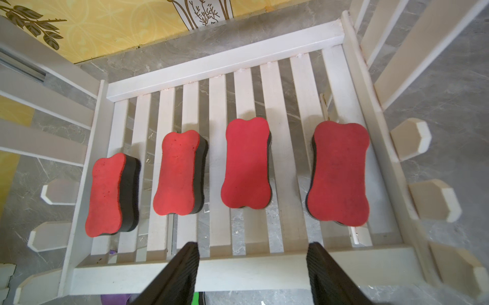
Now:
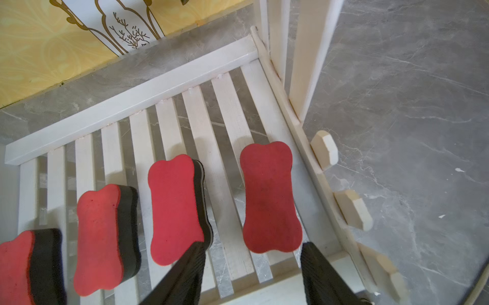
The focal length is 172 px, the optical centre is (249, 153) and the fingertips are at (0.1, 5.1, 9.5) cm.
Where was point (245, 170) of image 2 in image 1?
[318, 143]
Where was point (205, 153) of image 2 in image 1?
[274, 123]
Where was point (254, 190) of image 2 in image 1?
[324, 162]
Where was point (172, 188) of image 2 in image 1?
[246, 144]
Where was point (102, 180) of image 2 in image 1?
[180, 128]
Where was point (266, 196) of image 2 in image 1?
[336, 171]
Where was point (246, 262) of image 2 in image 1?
[300, 229]
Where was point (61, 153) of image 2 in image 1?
[148, 99]
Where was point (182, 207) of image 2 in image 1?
[254, 162]
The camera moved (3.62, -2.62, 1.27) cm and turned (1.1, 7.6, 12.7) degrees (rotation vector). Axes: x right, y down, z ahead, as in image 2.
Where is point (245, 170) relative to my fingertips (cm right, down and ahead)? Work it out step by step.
In image 1: (318, 143)
Lens distortion: small
With the camera's turn undone = (318, 143) rotated by (-1.1, -7.6, -12.7) degrees = (289, 135)
Disparity in x = 289 − 245 = 44 px
Pixels from centre = 289 − 249 = 40 px
Depth = (focal length × move right − pixels from centre × move ahead) ÷ disparity = (172 × 3.62 − 40 × 1.27) ÷ 44 = (622.64 − 50.8) ÷ 44 = 571.84 ÷ 44 = 13.0 cm
Right of the camera = (x − centre x) × depth ÷ focal length = (245 − 249) × 13.0 ÷ 172 = -0.3 cm
Down from the camera = (y − centre y) × depth ÷ focal length = (170 − 153) × 13.0 ÷ 172 = 1.3 cm
Offset = (right, down, depth) − fingertips = (-0.3, 1.3, 13.0) − (0.1, 5.1, 9.5) = (-0.4, -3.8, 3.5) cm
Would the fingertips close on that exact spot? no
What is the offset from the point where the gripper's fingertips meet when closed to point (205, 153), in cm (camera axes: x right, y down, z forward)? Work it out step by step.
In image 1: (274, 123)
Lens distortion: small
With the camera's turn undone = (274, 123) rotated by (-1.1, -7.6, -12.7) degrees = (244, 124)
Disparity in x = 244 − 205 = 39 px
Pixels from centre = 244 − 249 = -5 px
Depth = (focal length × move right − pixels from centre × move ahead) ÷ disparity = (172 × 3.62 − (-5) × 1.27) ÷ 39 = (622.64 − (-6.35)) ÷ 39 = 628.99 ÷ 39 = 16.1 cm
Right of the camera = (x − centre x) × depth ÷ focal length = (205 − 249) × 16.1 ÷ 172 = -4.1 cm
Down from the camera = (y − centre y) × depth ÷ focal length = (153 − 153) × 16.1 ÷ 172 = 0.0 cm
Offset = (right, down, depth) − fingertips = (-4.1, 0.0, 16.1) − (0.1, 5.1, 9.5) = (-4.2, -5.1, 6.6) cm
Would the fingertips close on that exact spot? no
